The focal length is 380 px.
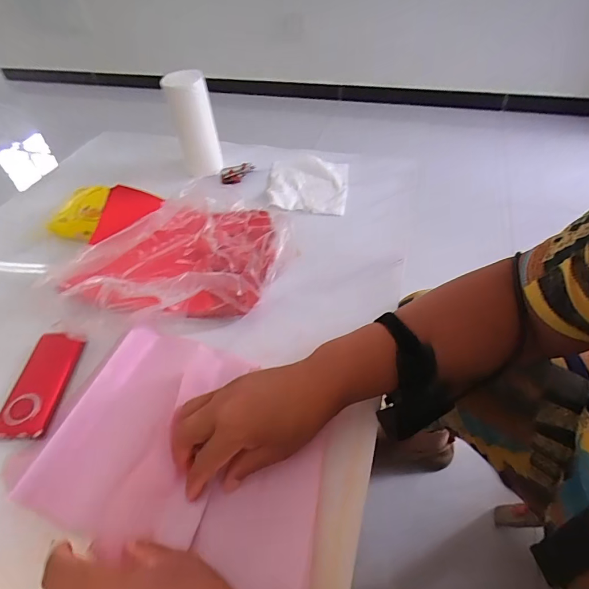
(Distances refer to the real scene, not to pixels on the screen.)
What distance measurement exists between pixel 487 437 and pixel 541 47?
1.150m

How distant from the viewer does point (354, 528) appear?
12.32 inches

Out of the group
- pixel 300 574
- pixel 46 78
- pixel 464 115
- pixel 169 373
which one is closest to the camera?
pixel 300 574

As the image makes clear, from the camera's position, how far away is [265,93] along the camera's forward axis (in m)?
1.309

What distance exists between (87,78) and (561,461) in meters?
1.686

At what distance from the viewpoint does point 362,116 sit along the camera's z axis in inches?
48.57

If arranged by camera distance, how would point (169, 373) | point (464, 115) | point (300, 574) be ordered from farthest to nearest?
1. point (464, 115)
2. point (169, 373)
3. point (300, 574)

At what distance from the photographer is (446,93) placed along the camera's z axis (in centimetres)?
115.9

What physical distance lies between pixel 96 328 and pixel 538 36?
1.285 m

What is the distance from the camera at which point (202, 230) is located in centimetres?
45.4

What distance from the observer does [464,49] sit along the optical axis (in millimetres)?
969

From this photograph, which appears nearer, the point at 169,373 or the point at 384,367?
the point at 384,367

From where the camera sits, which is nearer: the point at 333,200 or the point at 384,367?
the point at 384,367

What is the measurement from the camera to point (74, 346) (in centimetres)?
40.3

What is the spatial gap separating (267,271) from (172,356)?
0.485ft

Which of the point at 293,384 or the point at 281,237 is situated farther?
the point at 281,237

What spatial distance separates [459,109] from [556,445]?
43.75 inches

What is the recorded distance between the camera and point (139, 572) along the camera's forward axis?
0.231m

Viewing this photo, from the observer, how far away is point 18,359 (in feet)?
1.380

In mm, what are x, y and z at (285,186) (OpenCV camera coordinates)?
(-14, -174, 603)

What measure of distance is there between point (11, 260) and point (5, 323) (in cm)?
11.6

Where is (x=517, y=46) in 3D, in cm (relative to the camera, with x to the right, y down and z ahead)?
(60.3, -67.1, 101.6)

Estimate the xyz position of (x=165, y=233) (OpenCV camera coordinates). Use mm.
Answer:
(-153, -73, 445)
